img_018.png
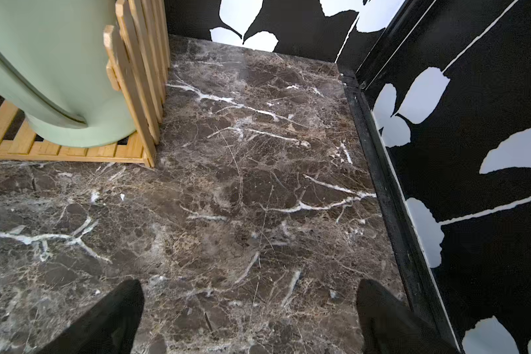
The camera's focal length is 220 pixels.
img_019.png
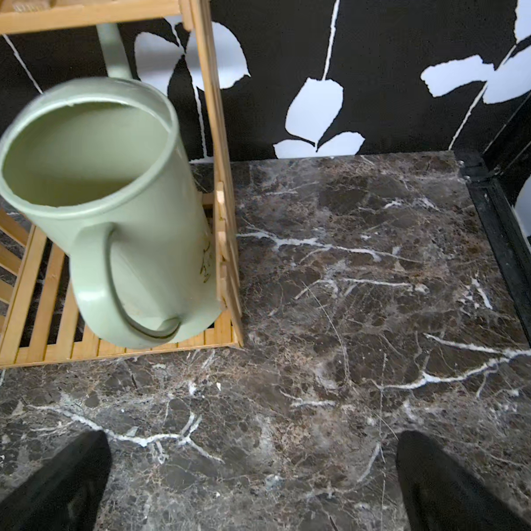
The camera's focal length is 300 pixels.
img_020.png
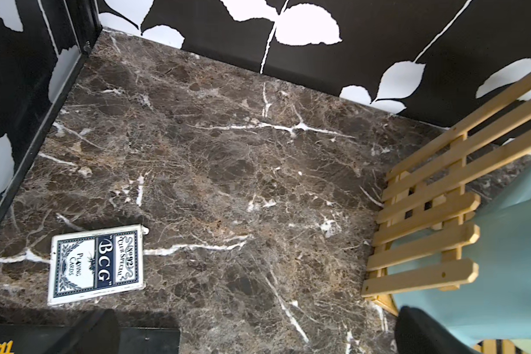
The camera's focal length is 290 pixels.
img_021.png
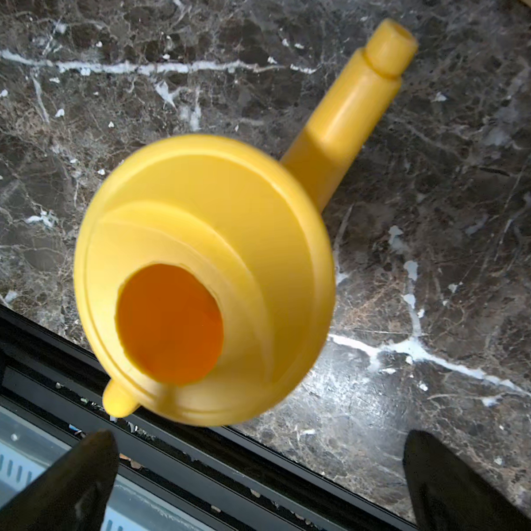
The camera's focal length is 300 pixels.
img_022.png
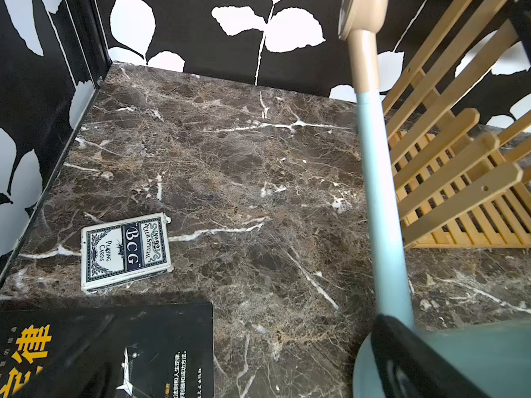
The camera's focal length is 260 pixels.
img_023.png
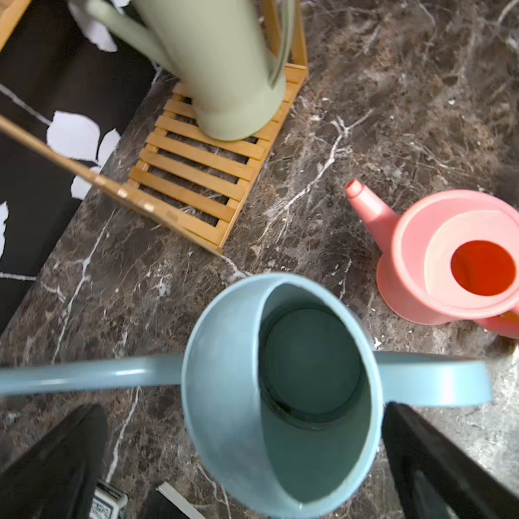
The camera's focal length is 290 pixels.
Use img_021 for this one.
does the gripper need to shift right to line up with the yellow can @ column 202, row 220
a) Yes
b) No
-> b) No
